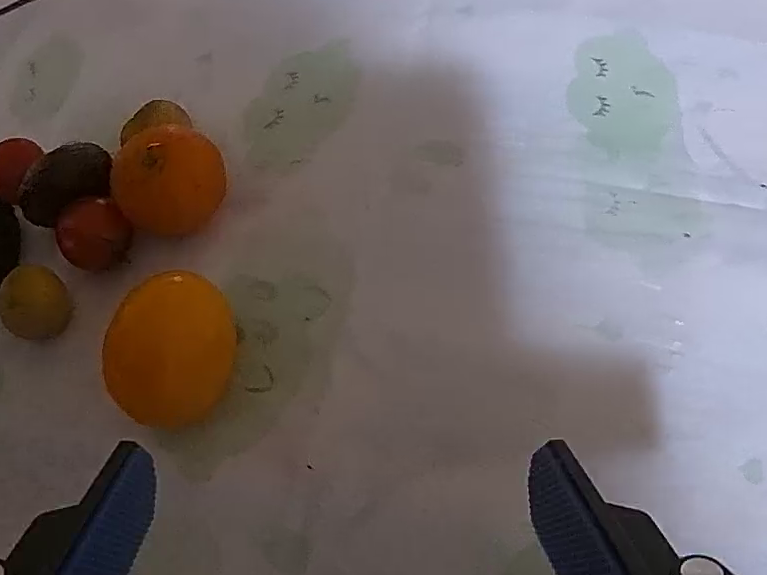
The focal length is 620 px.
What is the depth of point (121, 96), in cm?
26.0
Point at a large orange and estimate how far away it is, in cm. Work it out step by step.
Location: (173, 329)
Edge pixels: (156, 427), (182, 271)
Span in pixels = √((182 - 156)² + (427 - 271)²) = 158 px
Actual span ≈ 4.4 cm
Distance = focal length · actual span / span in pixels = 620 · 4.4 / 158 = 17.3 cm
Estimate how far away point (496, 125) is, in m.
0.207
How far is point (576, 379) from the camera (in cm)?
15.8
